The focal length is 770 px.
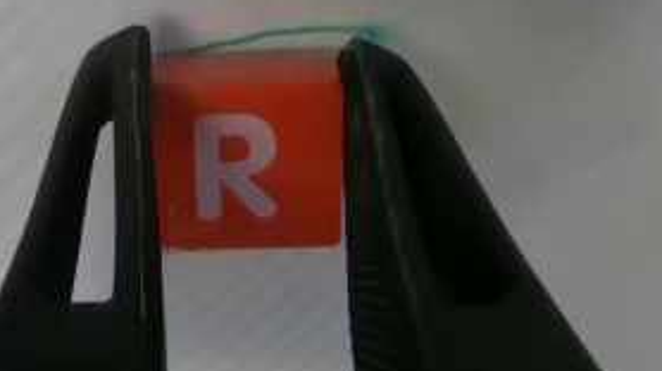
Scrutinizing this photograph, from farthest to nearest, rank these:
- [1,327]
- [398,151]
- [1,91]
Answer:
[1,91], [398,151], [1,327]

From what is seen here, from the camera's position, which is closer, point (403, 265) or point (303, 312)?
point (403, 265)

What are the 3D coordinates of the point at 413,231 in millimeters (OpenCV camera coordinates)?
(9, 5, 93)

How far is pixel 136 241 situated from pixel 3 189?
57 millimetres

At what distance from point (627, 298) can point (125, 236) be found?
0.371ft

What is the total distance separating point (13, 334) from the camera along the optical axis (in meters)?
0.08

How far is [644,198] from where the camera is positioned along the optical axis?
6.22 inches

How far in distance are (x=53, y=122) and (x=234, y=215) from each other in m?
0.04

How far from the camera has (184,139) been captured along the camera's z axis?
0.12 m

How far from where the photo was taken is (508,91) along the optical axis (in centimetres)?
14.3

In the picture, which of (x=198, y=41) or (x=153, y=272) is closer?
(x=153, y=272)

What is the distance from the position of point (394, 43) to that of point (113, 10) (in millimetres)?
48

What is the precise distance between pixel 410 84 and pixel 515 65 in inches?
1.34

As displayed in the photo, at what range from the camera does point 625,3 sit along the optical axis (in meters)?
0.14

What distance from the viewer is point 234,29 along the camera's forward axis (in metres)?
0.13

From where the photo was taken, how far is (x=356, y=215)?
109mm

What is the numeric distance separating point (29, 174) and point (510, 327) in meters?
0.09

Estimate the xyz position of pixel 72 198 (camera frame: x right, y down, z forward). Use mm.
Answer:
(-33, 2, 95)

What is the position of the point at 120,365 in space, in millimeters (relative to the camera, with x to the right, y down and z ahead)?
(-21, 18, 77)

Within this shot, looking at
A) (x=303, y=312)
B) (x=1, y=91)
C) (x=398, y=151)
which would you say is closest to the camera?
(x=398, y=151)

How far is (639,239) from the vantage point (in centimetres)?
16.2

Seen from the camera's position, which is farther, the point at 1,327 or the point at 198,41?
the point at 198,41

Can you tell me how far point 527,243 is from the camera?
0.519 feet
